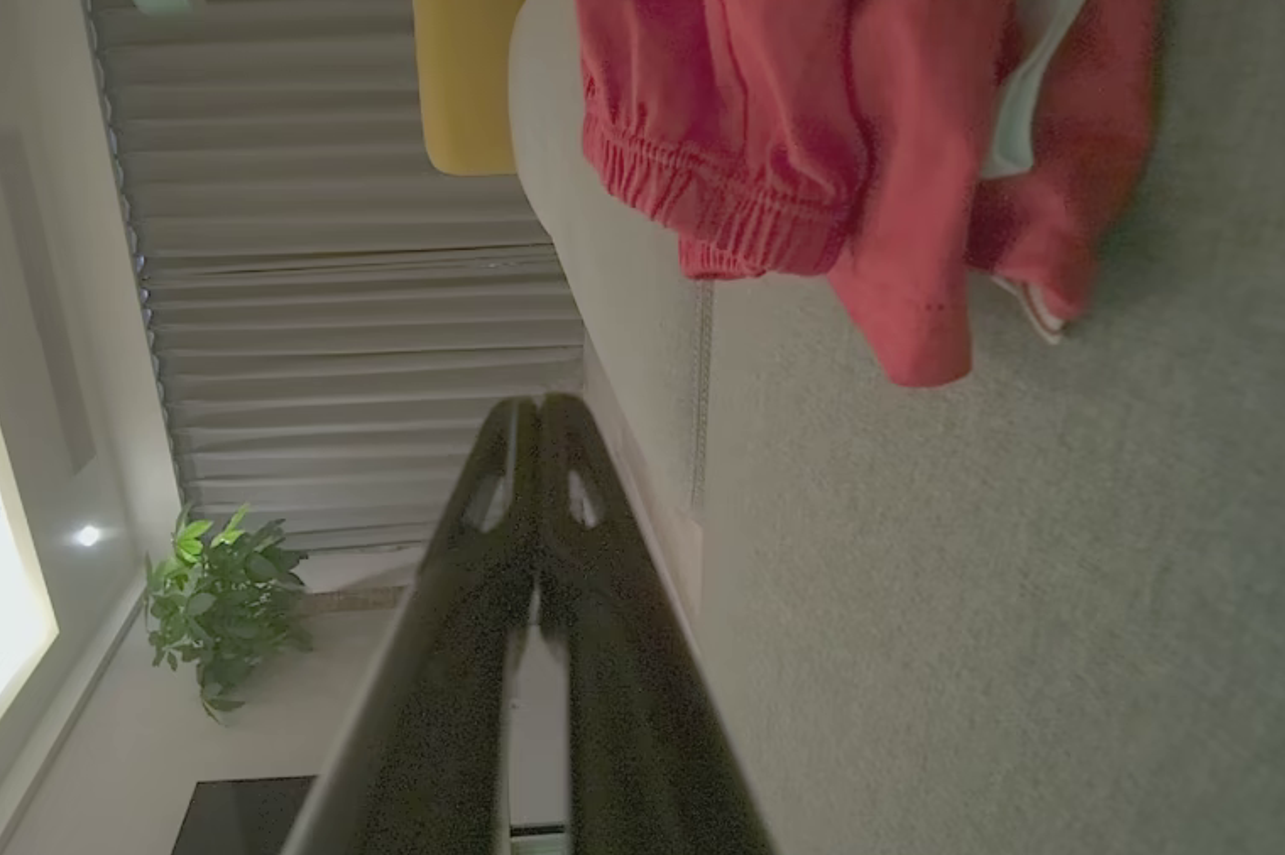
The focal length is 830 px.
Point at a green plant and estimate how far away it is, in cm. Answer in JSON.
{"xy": [225, 602], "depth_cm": 336.1}
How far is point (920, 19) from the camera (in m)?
0.14
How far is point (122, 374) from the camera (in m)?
3.95
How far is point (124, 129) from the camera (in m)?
3.58
